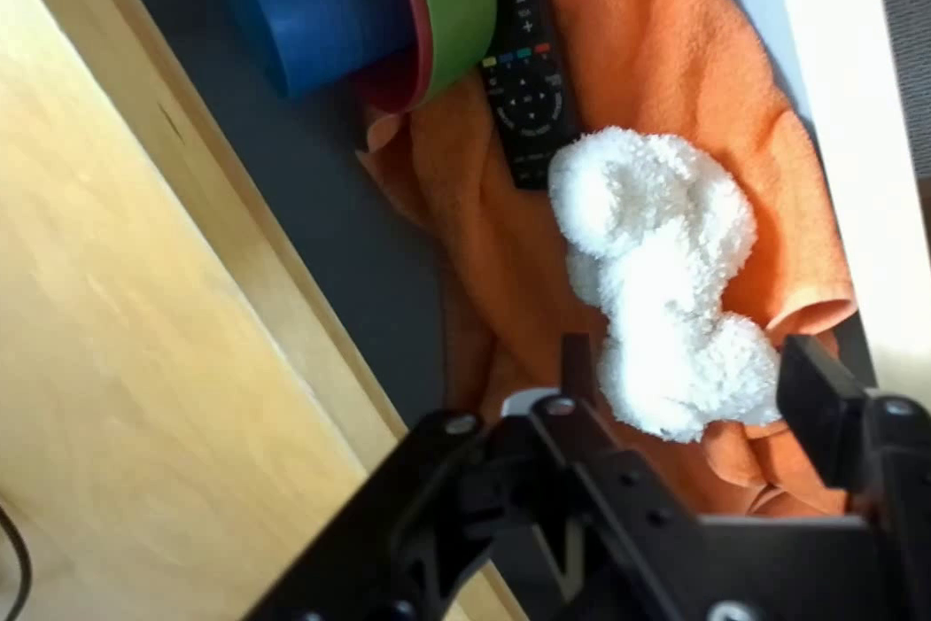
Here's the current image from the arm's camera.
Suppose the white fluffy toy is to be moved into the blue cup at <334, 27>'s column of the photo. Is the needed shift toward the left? yes
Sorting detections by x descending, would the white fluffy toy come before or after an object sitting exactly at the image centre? before
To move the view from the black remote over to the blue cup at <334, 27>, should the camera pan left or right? left
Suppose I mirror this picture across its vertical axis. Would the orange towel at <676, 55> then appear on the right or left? left
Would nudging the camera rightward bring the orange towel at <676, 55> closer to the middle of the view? yes
